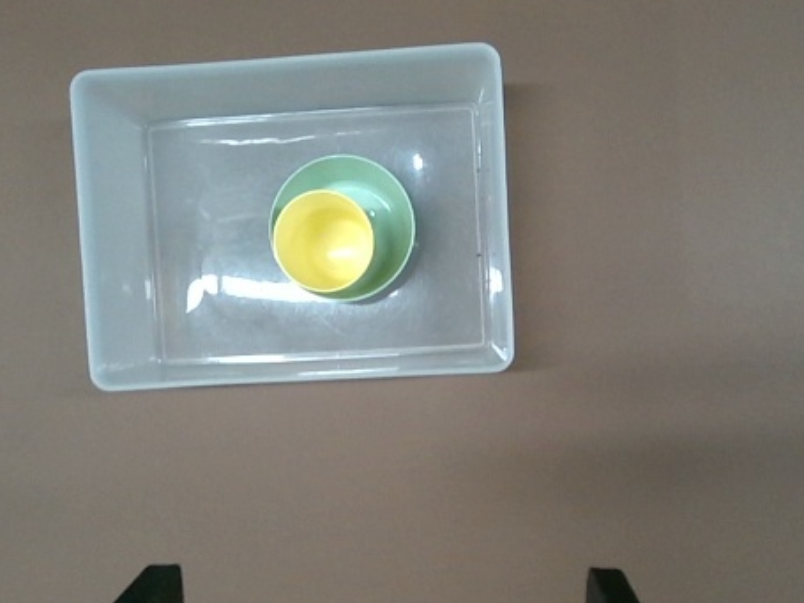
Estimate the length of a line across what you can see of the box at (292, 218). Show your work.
True span ≈ 25.5 cm
Edge pixels: (285, 58), (300, 380)
Apparent span = sqrt((300 - 285)^2 + (380 - 58)^2) = 322 px
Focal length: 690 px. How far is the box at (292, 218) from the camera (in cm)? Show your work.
Depth = focal length * true span / apparent span = 690 * 25.5 / 322 = 54.6 cm
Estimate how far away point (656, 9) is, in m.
0.58
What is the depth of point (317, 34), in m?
0.59
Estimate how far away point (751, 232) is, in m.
0.59
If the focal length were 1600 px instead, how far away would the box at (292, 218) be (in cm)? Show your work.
Depth = focal length * true span / apparent span = 1600 * 25.5 / 322 = 126.7 cm
